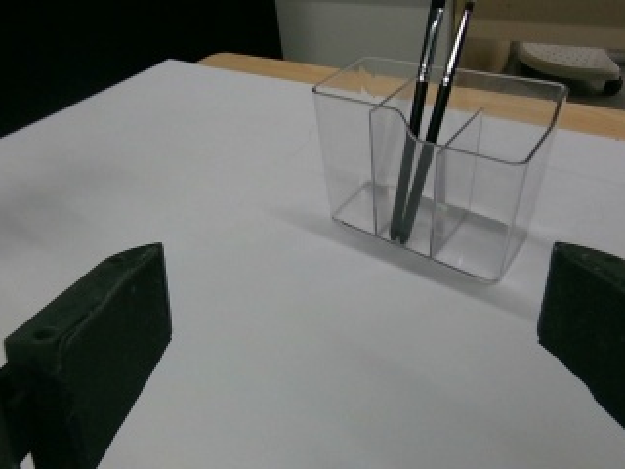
Of the spot at (272, 108) and the spot at (479, 194), the one with the larger depth is the spot at (272, 108).
The spot at (549, 126) lies at roughly 21.5 cm from the camera.
The depth of the spot at (596, 98) exceeds that of the spot at (67, 278) by 123.4 cm.
The spot at (366, 374) sits 22.1 cm from the camera.
The estimated depth of the spot at (278, 399) from the camera is 21.7 cm.
The real-world distance between the spot at (479, 194) and the spot at (366, 374) is approximately 11.0 cm.
